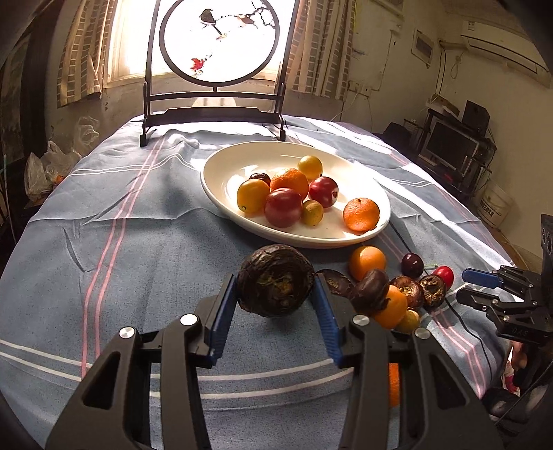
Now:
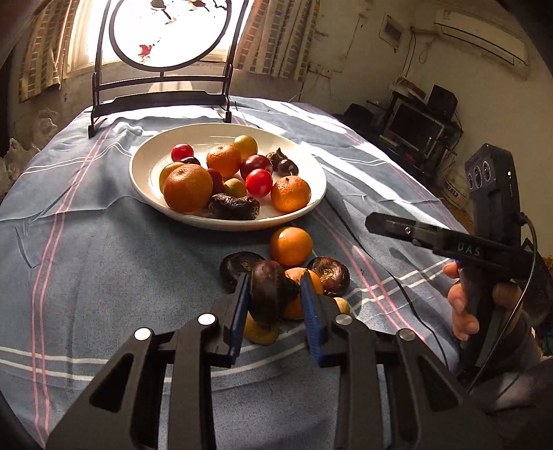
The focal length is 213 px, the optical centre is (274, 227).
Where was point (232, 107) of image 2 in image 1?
[284, 126]
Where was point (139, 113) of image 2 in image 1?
[191, 126]
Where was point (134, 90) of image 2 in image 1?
[179, 104]
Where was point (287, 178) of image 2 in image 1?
[359, 199]
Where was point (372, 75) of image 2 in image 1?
[408, 93]
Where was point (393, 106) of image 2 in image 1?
[429, 124]
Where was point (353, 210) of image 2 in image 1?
[411, 231]
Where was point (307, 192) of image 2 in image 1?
[377, 213]
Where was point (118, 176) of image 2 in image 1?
[187, 187]
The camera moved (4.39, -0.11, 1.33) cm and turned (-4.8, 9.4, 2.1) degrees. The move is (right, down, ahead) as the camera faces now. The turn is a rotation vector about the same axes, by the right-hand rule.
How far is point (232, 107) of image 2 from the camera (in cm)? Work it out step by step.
Match in image 1: (284, 126)
Lens distortion: too large to triangulate
Depth ~ 57.1 cm
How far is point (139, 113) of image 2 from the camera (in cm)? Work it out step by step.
Match in image 1: (191, 126)
Lens distortion: too large to triangulate
Depth ~ 40.8 cm
